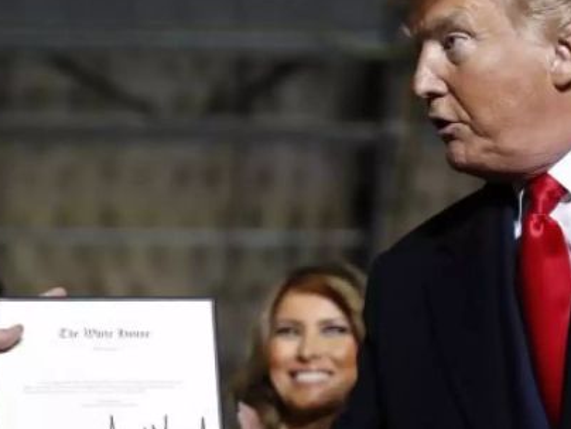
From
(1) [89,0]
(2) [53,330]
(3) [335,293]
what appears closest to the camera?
(2) [53,330]

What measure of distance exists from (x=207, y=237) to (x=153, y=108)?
0.48m

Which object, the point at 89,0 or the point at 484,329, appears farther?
the point at 89,0

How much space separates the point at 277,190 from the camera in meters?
7.02

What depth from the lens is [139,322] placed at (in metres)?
2.84

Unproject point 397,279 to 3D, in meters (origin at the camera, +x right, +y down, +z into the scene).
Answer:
(0.16, 0.09, 3.15)

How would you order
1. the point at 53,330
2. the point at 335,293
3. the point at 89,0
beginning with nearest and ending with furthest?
1. the point at 53,330
2. the point at 335,293
3. the point at 89,0

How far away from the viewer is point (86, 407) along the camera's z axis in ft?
9.09

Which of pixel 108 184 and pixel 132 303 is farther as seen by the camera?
pixel 108 184

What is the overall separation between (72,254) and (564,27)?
14.0 feet

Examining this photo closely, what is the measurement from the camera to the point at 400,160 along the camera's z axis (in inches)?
269

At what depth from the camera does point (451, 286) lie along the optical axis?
10.1 feet

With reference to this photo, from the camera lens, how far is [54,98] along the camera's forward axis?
690 centimetres

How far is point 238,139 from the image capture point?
6.87 metres

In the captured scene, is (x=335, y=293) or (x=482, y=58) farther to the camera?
(x=335, y=293)

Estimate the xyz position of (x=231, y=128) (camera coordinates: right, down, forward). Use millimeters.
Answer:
(-172, -273, 6826)

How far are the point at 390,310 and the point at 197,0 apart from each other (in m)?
3.81

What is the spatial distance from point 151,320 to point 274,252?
13.9 ft

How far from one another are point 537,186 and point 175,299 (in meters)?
0.52

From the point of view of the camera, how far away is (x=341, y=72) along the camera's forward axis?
6.90 meters

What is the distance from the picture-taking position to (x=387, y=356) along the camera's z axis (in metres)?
3.10

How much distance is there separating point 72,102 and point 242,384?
2175 mm

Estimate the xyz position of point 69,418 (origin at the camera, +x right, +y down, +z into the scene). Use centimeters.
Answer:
(-28, 26, 275)
